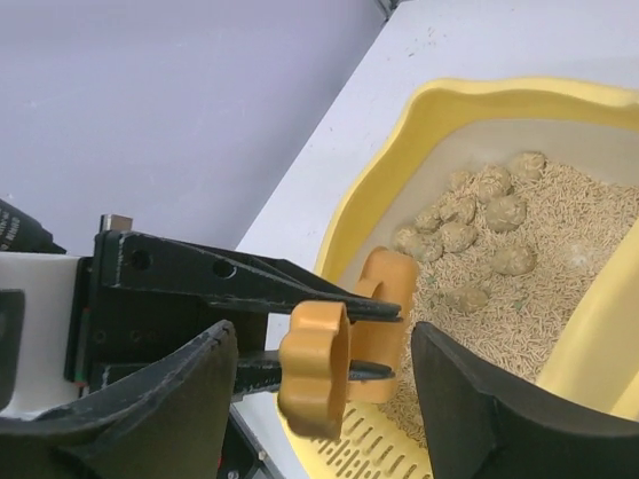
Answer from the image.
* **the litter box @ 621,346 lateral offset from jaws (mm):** 159 right
